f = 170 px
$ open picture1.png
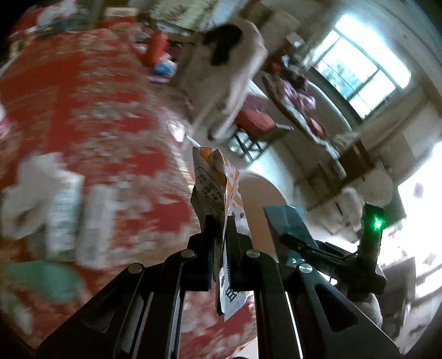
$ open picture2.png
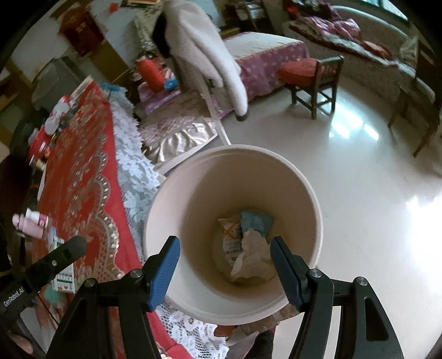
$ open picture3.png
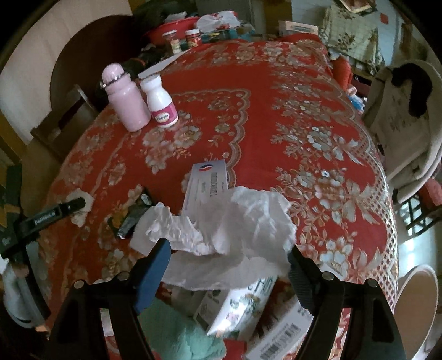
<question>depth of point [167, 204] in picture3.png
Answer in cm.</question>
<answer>about 22.6cm</answer>
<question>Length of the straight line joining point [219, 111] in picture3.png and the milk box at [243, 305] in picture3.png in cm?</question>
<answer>about 32.8cm</answer>
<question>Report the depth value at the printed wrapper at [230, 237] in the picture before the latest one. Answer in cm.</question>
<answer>about 42.7cm</answer>
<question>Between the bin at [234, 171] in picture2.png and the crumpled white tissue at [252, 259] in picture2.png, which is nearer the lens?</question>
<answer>the bin</answer>
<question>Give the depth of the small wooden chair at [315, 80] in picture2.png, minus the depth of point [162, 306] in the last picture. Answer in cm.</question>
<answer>63.4cm</answer>
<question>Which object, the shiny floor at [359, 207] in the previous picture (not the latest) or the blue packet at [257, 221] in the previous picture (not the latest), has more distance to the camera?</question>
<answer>the shiny floor</answer>
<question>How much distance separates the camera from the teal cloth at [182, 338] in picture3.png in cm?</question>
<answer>about 10.2cm</answer>
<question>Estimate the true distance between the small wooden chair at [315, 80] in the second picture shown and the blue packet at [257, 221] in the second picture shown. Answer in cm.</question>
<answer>about 98.2cm</answer>
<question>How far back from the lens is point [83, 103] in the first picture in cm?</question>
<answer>about 26.8cm</answer>
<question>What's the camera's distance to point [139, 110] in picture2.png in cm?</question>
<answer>about 107.1cm</answer>
